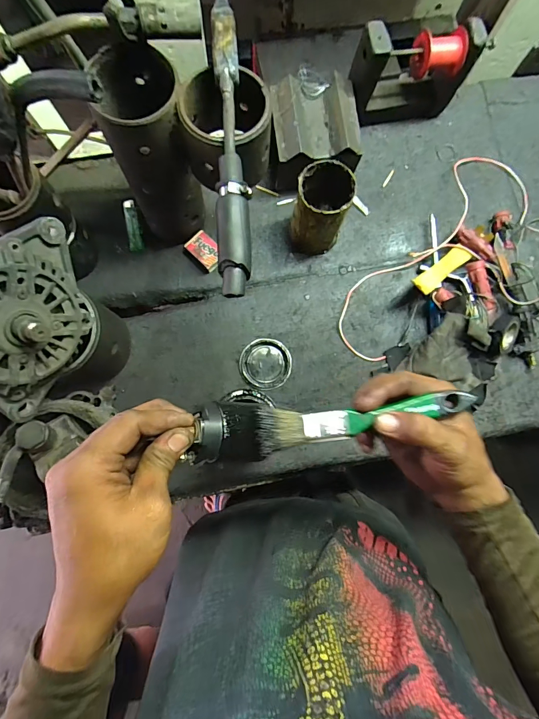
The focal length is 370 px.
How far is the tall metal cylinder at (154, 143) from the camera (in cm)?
44.9
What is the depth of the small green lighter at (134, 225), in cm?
56.1
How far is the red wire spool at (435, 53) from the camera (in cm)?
50.8
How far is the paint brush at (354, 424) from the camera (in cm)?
30.1
